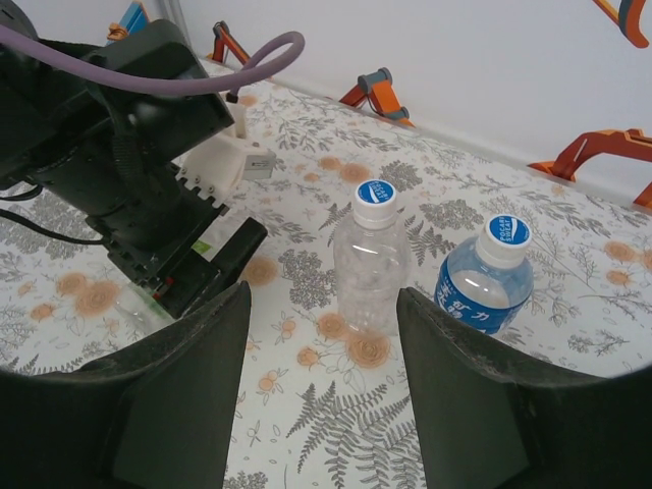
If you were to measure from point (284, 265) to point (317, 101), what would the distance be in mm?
341

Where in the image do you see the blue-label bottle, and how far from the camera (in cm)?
[484,290], 27.1 cm

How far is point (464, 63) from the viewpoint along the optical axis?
1.745 feet

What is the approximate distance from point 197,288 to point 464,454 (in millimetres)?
261

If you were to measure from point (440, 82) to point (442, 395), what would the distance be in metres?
0.562

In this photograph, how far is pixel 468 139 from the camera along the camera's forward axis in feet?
1.956

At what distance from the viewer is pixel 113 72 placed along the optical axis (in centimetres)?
20.2

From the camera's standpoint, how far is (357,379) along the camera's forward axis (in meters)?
0.356

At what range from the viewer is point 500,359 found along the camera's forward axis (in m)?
0.080

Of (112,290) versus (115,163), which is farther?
(112,290)

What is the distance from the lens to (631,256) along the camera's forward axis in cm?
43.0

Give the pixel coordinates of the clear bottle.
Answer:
[369, 270]

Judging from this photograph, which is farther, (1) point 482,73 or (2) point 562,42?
(1) point 482,73

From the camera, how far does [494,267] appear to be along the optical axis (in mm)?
262

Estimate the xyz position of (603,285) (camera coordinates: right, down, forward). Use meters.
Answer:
(0.283, 0.044, 0.408)

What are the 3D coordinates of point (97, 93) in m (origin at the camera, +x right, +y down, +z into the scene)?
(-0.123, -0.080, 0.212)

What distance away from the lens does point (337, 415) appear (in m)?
0.337

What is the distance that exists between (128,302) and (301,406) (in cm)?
21.5

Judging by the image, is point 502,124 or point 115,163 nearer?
point 115,163
